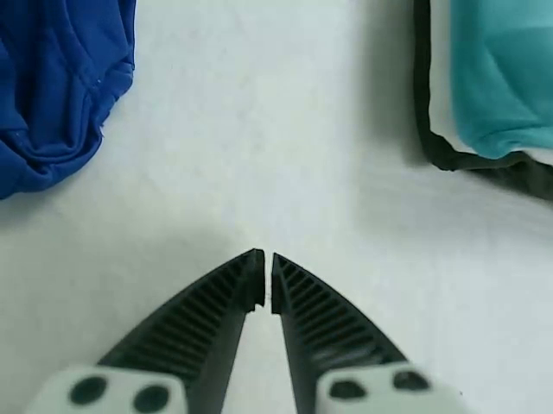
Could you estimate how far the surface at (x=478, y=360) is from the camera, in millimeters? 153 millimeters or so.
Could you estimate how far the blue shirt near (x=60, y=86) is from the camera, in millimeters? 140 millimeters or so.
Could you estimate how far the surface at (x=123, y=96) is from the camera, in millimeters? 162 millimeters or so.
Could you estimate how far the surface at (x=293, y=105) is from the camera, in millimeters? 173 millimeters or so.
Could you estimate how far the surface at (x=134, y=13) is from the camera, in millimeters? 167 millimeters or so.
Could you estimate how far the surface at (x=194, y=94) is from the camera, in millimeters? 167 millimeters or so.
